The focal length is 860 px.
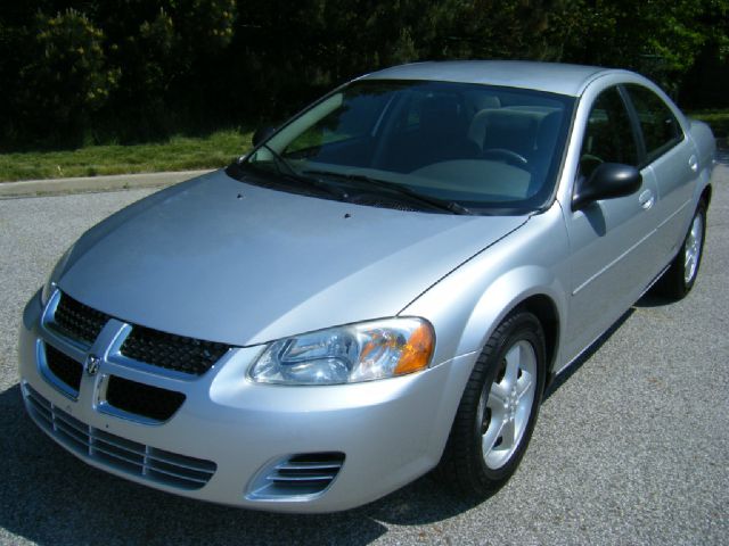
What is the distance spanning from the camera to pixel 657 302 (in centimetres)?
588

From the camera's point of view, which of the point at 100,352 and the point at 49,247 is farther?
the point at 49,247

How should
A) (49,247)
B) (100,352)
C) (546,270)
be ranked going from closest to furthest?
(100,352) → (546,270) → (49,247)

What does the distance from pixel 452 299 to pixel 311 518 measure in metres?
0.97

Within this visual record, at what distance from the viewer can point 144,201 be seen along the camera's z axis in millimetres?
4137

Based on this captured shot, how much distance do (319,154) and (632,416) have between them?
6.54 feet

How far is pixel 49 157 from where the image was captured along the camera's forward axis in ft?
34.4

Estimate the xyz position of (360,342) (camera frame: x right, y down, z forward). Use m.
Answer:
(-0.01, 0.23, 2.82)

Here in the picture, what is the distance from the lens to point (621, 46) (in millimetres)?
18016

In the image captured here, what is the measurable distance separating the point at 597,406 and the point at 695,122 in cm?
285

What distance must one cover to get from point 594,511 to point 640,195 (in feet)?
5.95

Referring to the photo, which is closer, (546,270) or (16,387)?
(546,270)

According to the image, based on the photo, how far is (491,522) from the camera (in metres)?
3.22

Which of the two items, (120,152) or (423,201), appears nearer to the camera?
(423,201)

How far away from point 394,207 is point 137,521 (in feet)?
5.27

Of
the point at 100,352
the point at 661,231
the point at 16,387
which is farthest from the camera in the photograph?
the point at 661,231

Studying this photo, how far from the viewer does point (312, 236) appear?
339 centimetres

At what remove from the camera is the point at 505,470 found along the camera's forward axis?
341cm

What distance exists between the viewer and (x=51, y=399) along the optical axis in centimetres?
306

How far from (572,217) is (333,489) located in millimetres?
1674

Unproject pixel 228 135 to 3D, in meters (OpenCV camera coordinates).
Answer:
(-2.01, -2.03, 12.77)

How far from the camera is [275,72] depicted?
41.7ft

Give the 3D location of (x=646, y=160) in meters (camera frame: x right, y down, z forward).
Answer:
(1.54, -0.61, 4.72)
